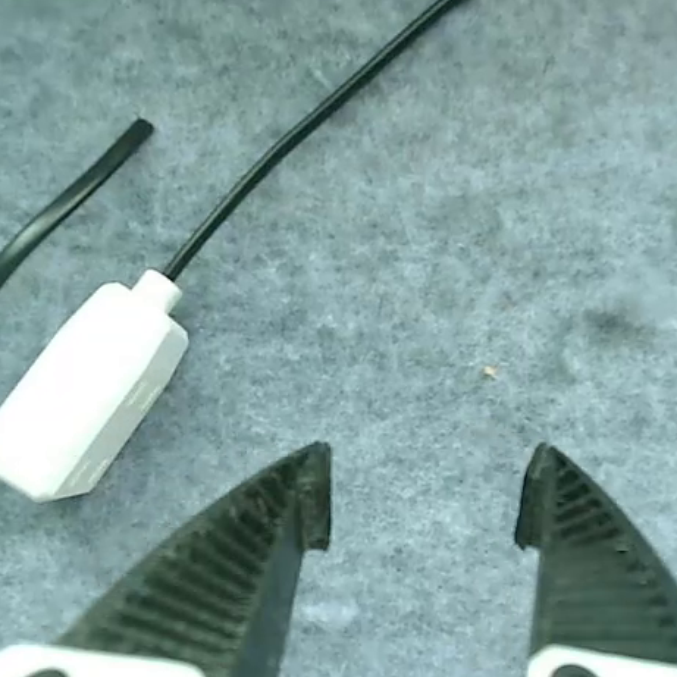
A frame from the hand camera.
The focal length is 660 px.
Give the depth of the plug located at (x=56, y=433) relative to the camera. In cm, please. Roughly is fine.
I'd say 14 cm.
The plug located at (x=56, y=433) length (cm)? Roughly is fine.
It's about 6 cm long.
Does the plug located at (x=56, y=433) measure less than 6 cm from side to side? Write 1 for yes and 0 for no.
1
